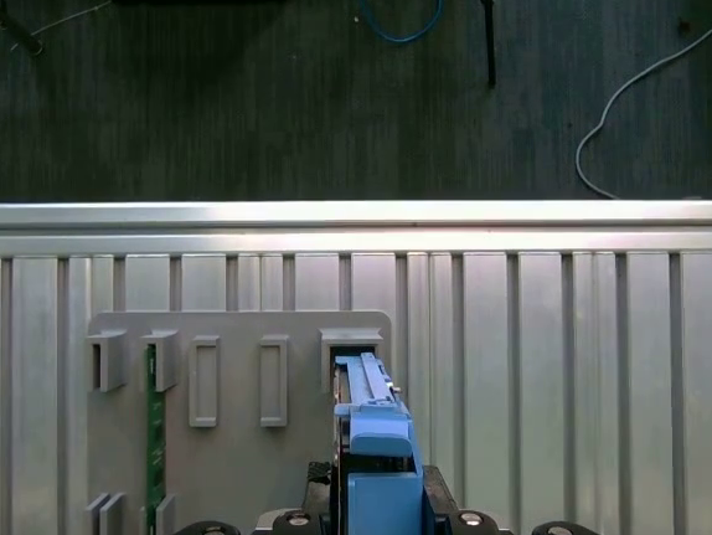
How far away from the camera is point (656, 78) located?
1221 mm

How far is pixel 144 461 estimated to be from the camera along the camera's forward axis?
32.6 centimetres

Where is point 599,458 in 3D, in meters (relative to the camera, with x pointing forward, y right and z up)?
(0.347, 0.173, -0.136)

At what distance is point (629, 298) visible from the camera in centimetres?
35.3

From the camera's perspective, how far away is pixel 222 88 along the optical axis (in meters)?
1.157

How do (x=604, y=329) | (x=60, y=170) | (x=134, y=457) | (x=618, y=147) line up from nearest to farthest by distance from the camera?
(x=134, y=457)
(x=604, y=329)
(x=60, y=170)
(x=618, y=147)

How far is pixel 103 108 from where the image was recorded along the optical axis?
3.751 feet

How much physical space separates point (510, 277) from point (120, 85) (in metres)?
1.126

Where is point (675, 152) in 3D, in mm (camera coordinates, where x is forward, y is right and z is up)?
(1211, 784, 283)

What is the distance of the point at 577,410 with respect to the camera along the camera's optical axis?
1.142ft

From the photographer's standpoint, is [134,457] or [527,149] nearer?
[134,457]

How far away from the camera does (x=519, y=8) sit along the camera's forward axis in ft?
3.968

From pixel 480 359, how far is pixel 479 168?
91.3cm

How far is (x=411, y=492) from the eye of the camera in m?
0.133

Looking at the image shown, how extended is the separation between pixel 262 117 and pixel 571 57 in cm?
76.9

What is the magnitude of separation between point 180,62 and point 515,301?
1088 millimetres

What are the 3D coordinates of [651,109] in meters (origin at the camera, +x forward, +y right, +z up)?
(1.215, 0.728, 0.388)

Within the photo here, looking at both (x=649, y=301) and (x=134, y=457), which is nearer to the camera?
(x=134, y=457)

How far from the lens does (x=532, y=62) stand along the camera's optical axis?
1.205 m

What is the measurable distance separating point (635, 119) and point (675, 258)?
3.382ft

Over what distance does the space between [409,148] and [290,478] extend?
3.156 ft

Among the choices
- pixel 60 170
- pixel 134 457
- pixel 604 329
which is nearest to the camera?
pixel 134 457

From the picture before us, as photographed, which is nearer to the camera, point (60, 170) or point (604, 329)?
point (604, 329)
